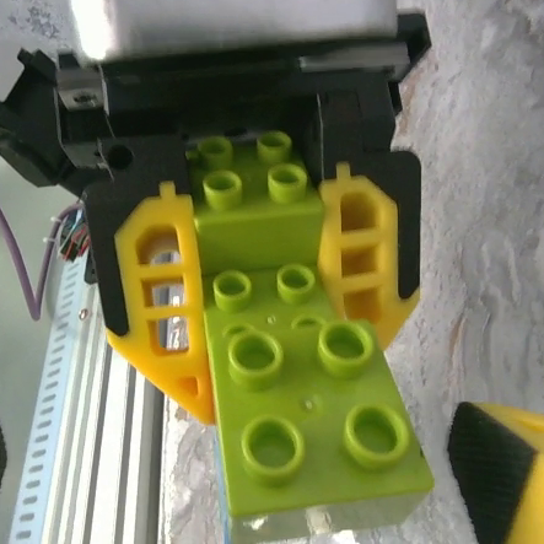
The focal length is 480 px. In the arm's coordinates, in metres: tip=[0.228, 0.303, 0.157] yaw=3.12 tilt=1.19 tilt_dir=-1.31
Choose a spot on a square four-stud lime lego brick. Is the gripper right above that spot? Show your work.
Square four-stud lime lego brick: at (318, 439)
Spot straight below the gripper: (442, 521)
Offset right in the picture ≈ 0.022 m (as if seen from straight overhead; perspective puts the point's pixel left of the landing spot)
Offset up in the picture ≈ -0.007 m (as if seen from straight overhead; perspective puts the point's pixel above the landing spot)
Picture right, in the arm's axes = (cos(yaw), sin(yaw)) = (cos(3.12), sin(3.12)) = (-1.000, 0.022)
Picture up, in the arm's axes = (-sin(yaw), cos(yaw)) = (-0.022, -1.000)
Move = offset right · picture right + offset up · picture up = 0.022 · (-1.000, 0.022) + (-0.007) · (-0.022, -1.000) = (-0.022, 0.007) m
New position = tip + move = (0.228, 0.303) + (-0.022, 0.007) = (0.206, 0.310) m
Distance to move = √((-0.022)² + 0.007²) = 0.023 m
Lined up (within 0.02 m)? 0.023 ≥ 0.02, so no
